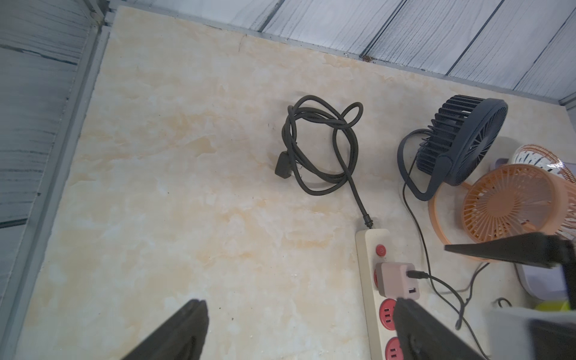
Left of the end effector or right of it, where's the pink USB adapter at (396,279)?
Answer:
Right.
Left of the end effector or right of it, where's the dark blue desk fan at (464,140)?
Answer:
Right.
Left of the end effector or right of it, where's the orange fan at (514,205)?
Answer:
Right.
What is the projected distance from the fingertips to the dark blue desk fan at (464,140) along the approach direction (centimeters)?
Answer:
Approx. 20.6cm.
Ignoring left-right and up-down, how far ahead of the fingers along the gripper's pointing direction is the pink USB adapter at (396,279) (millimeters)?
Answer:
Approx. 115mm.
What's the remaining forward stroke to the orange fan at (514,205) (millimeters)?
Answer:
Approx. 182mm.
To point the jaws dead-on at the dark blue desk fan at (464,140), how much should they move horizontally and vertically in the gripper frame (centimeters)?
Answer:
Right by 22.8cm; up by 2.2cm.
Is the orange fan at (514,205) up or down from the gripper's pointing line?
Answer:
Down.
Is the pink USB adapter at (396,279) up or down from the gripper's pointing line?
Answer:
Down.
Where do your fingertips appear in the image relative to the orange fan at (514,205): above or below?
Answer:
Below.
